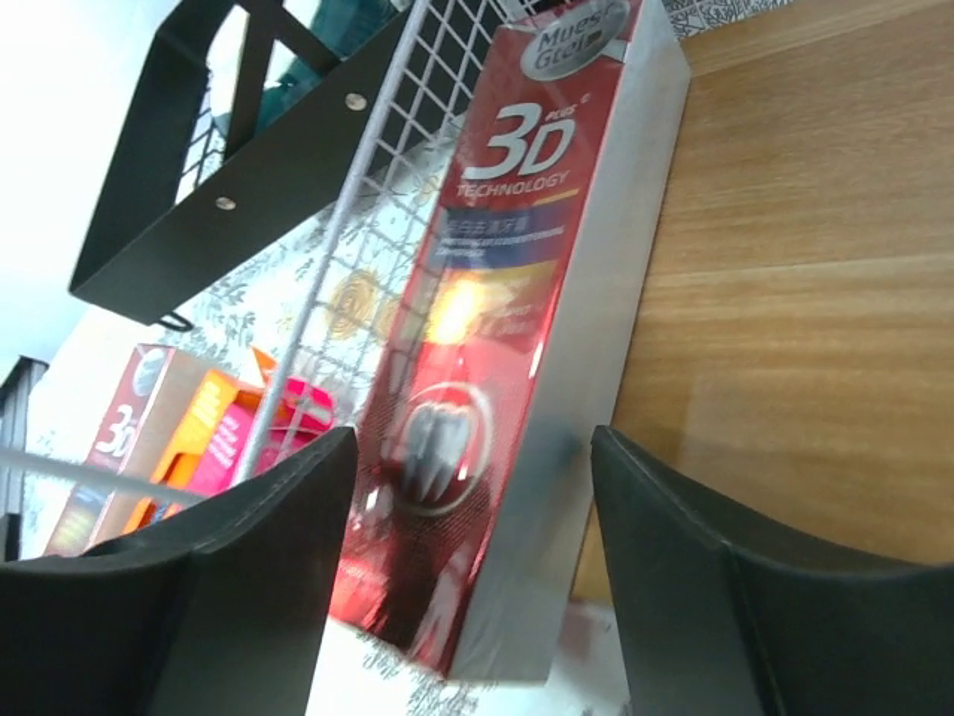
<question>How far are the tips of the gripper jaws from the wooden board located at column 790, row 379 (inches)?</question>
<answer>3.1 inches</answer>
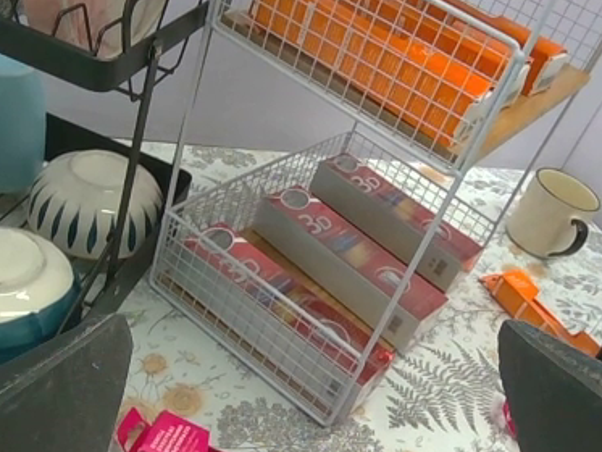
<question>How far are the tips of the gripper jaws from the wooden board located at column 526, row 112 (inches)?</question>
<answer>13.7 inches</answer>
